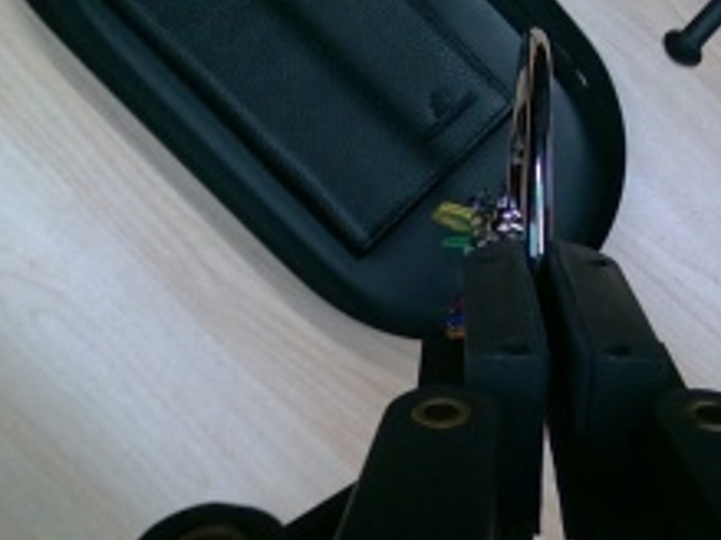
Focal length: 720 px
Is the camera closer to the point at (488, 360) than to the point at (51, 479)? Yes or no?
Yes.
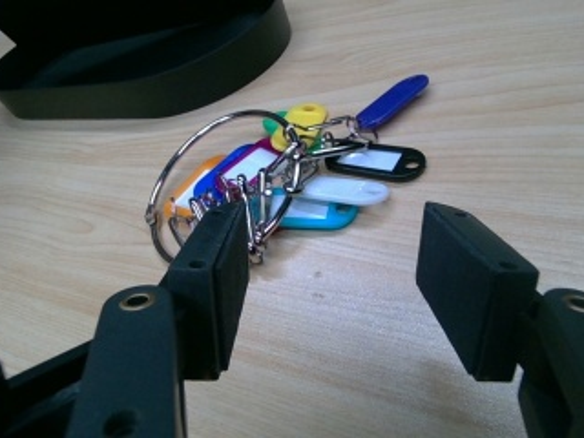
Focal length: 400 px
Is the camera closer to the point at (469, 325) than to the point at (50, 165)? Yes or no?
Yes.
